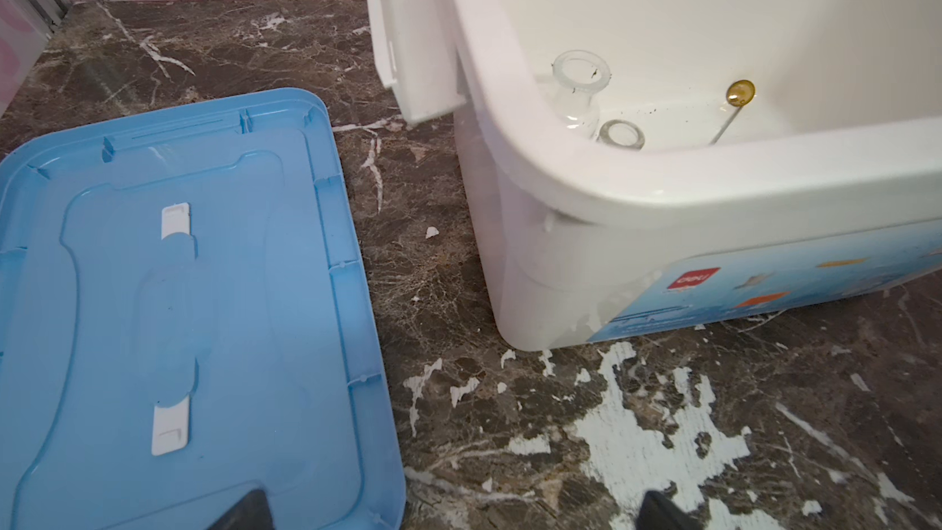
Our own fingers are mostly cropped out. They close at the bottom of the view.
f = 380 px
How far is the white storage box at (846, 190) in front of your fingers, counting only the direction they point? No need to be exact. 2 centimetres
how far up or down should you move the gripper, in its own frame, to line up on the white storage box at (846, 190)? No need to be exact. 7 centimetres up
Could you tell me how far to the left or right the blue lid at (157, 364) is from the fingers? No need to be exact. 18 centimetres left
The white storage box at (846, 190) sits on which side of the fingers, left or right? Right
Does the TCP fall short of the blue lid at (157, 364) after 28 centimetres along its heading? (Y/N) N
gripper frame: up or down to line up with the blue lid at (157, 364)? Down
